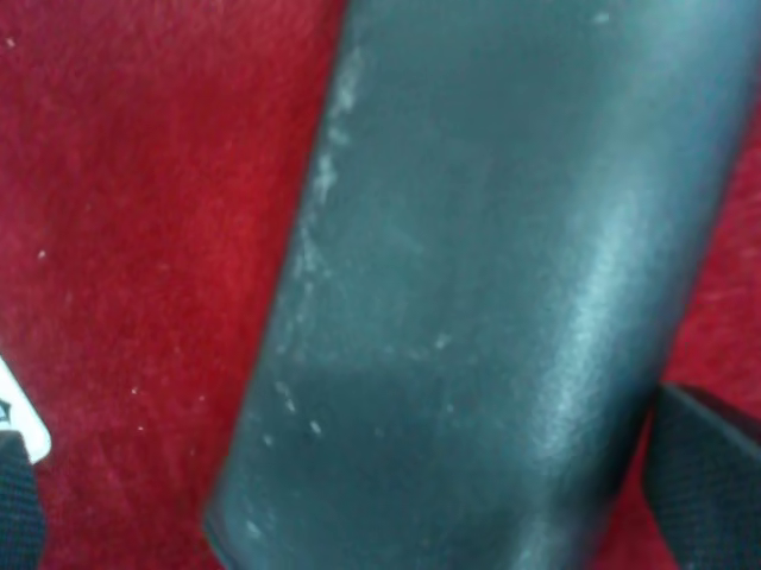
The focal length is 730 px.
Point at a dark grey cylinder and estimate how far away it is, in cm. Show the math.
Position in the image: (476, 286)
Edge pixels: (294, 228), (671, 334)
Size in the image = √((671 − 294)² + (334 − 228)²) = 392 px
Physical size ≈ 7.1 cm
Distance = focal length × physical size ÷ size in the image = 730 × 7.1 ÷ 392 = 13.2 cm
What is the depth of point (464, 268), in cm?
12.1
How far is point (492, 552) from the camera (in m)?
0.12
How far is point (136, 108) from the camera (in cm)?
17.0
